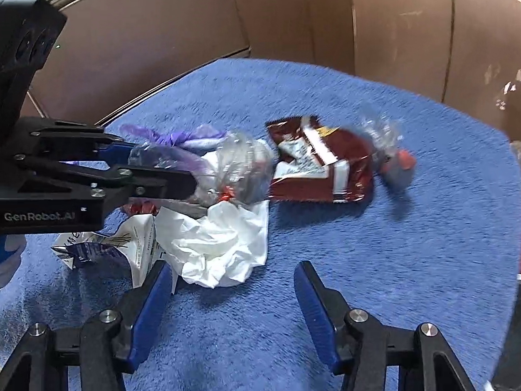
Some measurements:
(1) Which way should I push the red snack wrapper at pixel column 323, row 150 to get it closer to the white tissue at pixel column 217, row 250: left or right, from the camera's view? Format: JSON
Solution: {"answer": "left"}
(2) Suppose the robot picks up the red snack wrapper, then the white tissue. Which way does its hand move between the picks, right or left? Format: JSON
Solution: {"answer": "left"}
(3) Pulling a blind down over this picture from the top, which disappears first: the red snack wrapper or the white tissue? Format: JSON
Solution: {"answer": "the red snack wrapper"}
